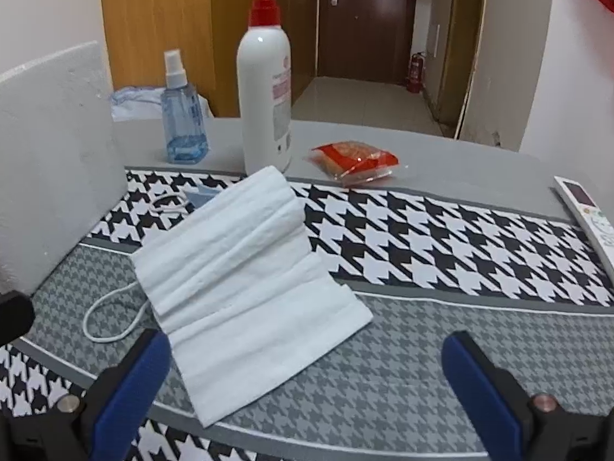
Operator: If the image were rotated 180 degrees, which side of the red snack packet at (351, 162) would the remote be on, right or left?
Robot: Left
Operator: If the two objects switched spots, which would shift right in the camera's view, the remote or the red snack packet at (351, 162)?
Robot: The red snack packet
